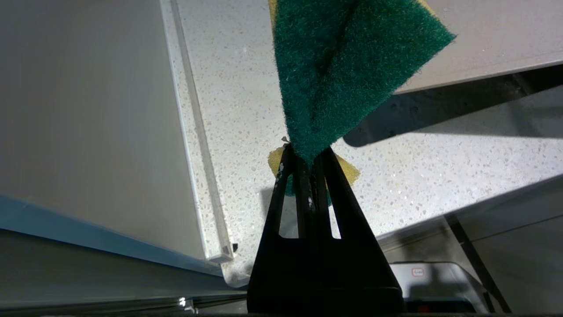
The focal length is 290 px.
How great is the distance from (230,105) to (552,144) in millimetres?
374

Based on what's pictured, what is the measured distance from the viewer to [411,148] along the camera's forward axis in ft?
1.068

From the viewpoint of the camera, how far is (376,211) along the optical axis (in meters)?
0.300

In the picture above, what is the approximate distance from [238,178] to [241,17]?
0.255m

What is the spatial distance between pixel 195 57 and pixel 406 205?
1.066 feet

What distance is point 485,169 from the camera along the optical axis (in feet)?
1.022

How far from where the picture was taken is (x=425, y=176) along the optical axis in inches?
12.26

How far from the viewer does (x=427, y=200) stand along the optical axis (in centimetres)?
30.1

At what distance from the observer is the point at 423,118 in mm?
345

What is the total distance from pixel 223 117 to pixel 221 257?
6.51 inches

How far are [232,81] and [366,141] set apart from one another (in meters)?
0.186

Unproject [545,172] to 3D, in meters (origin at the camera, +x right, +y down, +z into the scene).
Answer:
(0.286, 0.010, 0.306)

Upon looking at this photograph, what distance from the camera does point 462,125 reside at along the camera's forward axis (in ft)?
1.092

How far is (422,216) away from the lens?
29.5cm

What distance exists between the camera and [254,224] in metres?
0.300

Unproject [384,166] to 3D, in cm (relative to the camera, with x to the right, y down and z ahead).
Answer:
(11.5, 0.3, 31.9)

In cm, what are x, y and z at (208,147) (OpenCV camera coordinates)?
(-8.4, -1.8, 33.3)

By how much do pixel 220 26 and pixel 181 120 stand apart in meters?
0.174
